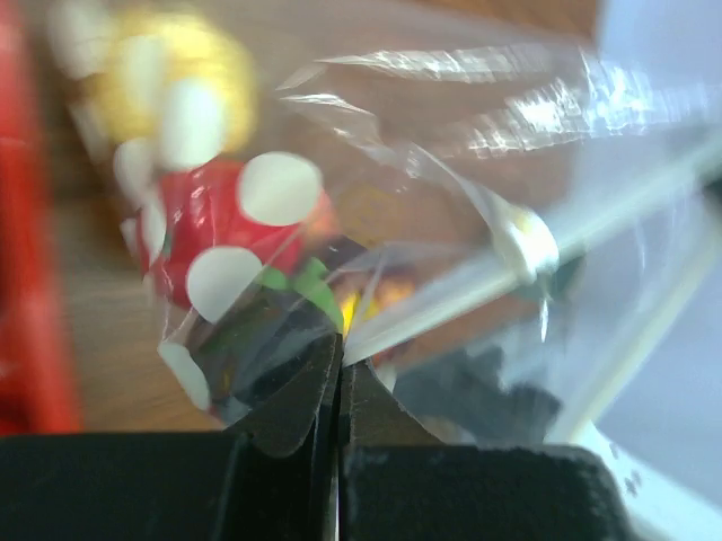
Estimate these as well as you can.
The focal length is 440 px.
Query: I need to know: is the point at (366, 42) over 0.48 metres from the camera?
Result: no
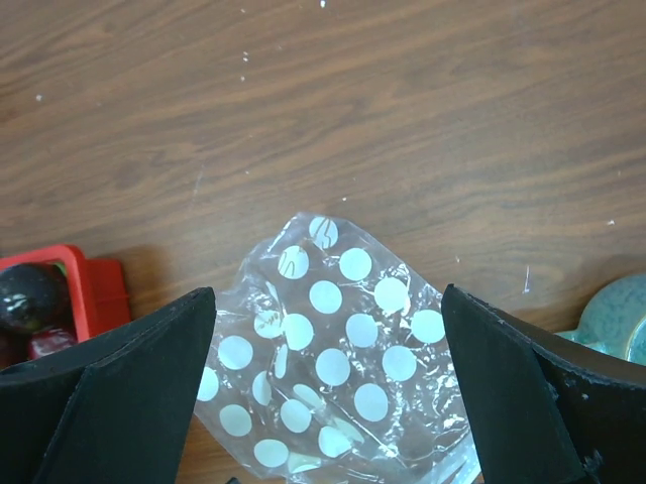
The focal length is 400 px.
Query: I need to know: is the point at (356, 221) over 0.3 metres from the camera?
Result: yes
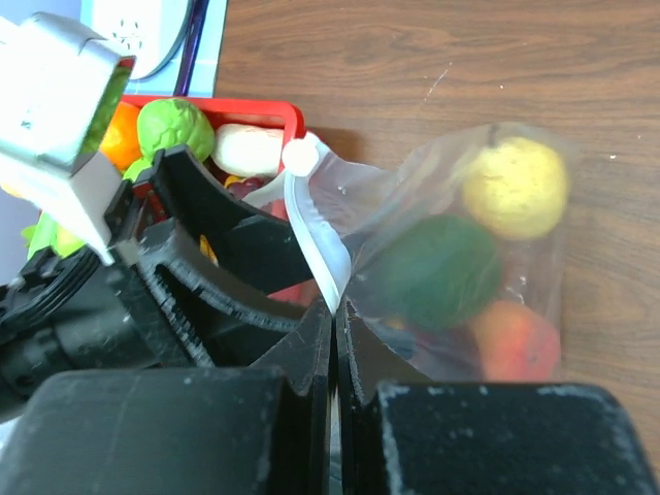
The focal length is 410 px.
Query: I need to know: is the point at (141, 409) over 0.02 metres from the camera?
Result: yes
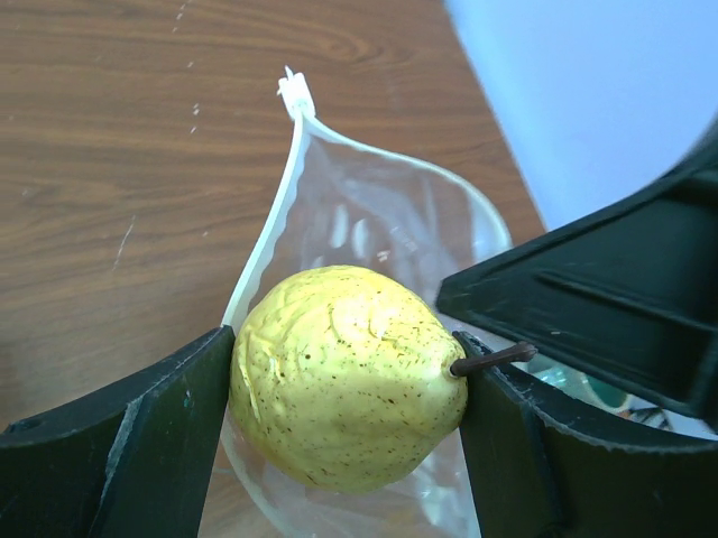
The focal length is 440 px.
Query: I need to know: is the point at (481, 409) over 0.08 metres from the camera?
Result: yes
